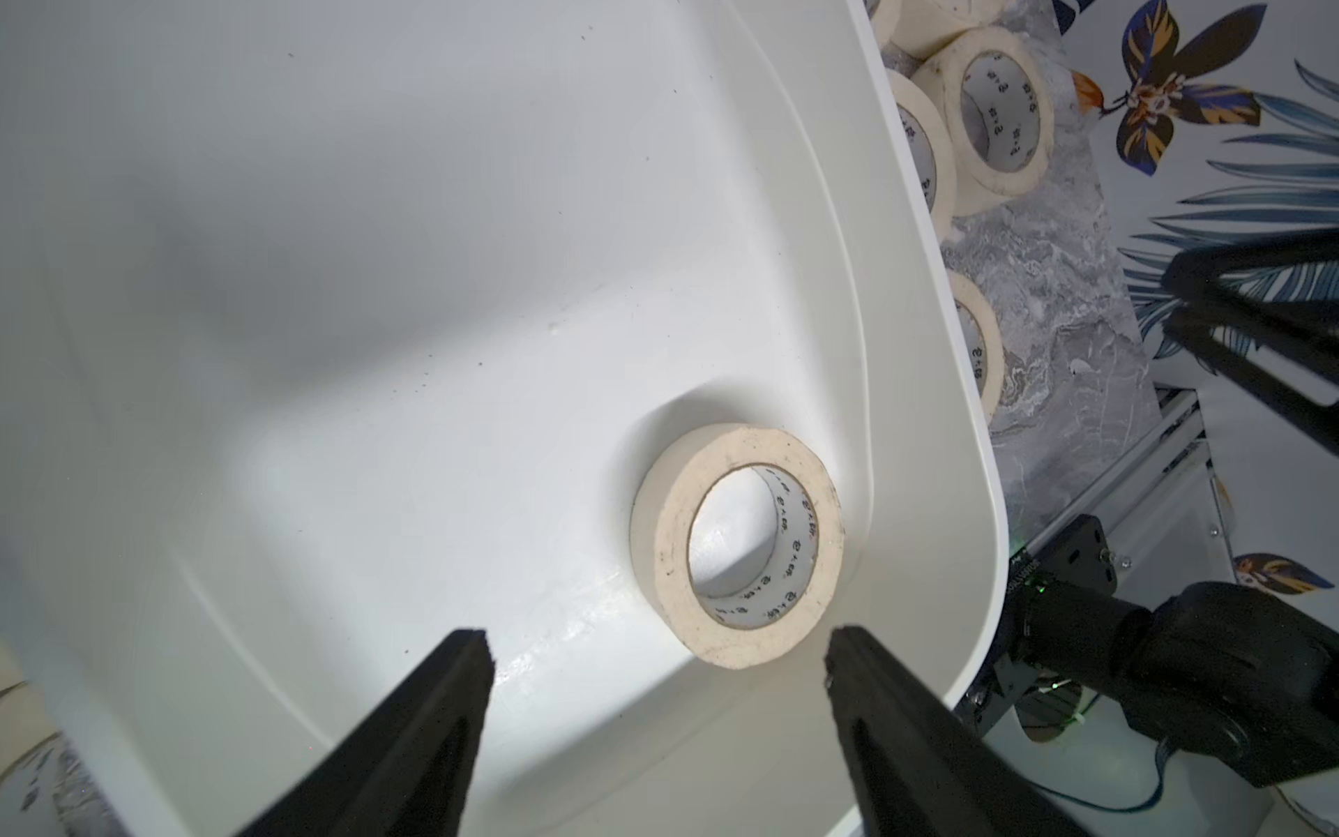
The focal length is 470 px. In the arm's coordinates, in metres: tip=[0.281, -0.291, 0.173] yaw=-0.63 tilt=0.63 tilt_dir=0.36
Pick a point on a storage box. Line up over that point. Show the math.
Storage box: pixel (435, 289)
Spot straight below the gripper: (548, 512)
Offset right in the image ≈ -0.054 m
Offset up in the image ≈ 0.103 m
Image right, in the arm's axes = (cos(yaw), sin(yaw)) = (cos(-0.63), sin(-0.63)) = (0.808, -0.589)
Image up, in the arm's axes = (-sin(yaw), cos(yaw)) = (0.589, 0.808)
Move = offset right * image right + offset up * image up = -0.054 * (0.808, -0.589) + 0.103 * (0.589, 0.808) = (0.017, 0.115) m
Goal = tip + move = (0.281, -0.291) + (0.017, 0.115) = (0.298, -0.176) m
Length of the move = sqrt(0.017^2 + 0.115^2) = 0.116 m
Already lined up (within 0.02 m)? 0.116 >= 0.02, so no
